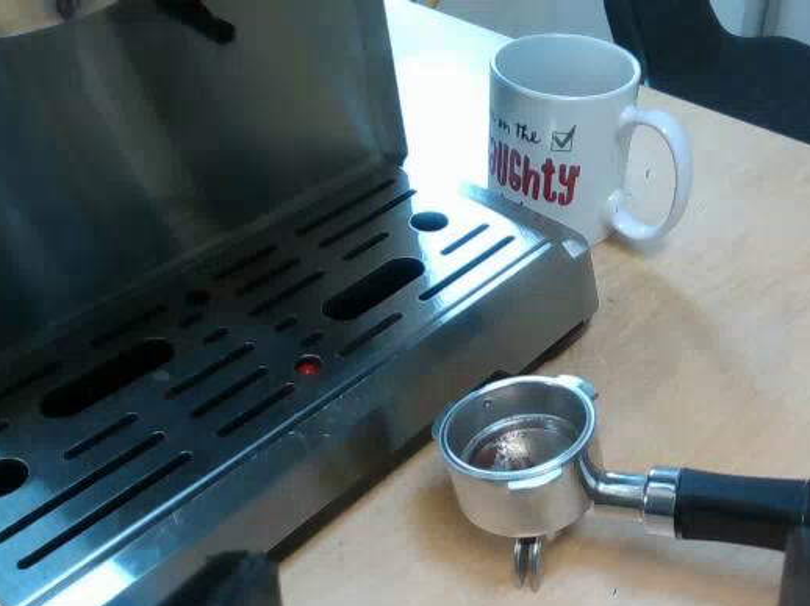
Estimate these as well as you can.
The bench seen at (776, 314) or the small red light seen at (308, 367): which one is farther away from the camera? The bench is the more distant one.
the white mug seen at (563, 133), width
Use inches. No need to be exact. Best guess: 4 inches.
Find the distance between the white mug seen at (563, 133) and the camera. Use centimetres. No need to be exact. I'd say 50 centimetres.
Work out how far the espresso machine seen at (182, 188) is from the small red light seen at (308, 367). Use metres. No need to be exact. Roughly 0.10 metres.
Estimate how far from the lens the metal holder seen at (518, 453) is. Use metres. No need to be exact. I'd estimate 0.38 metres.
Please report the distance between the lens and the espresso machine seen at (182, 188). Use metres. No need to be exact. It's roughly 0.41 metres from the lens.
